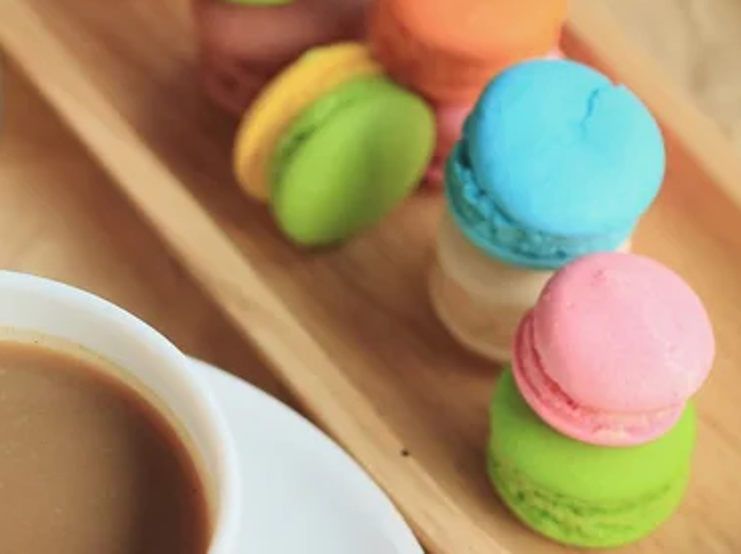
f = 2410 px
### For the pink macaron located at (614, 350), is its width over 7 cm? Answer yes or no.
No.

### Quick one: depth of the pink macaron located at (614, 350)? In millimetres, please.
407

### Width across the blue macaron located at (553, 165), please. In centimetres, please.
3.9

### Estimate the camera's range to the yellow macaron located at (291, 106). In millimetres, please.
457

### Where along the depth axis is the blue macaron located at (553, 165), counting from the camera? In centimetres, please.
42.5

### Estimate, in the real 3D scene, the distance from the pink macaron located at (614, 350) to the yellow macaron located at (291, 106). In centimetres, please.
8.5

